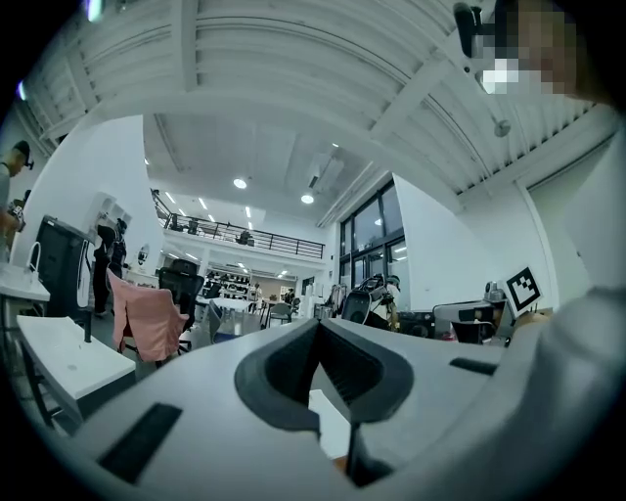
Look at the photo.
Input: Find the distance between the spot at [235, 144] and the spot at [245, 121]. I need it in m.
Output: 0.98 m
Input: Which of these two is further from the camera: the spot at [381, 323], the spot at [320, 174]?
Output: the spot at [320, 174]
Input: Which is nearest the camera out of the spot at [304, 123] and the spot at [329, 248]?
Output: the spot at [304, 123]
